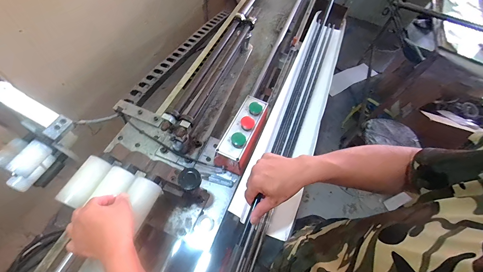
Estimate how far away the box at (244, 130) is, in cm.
68.0
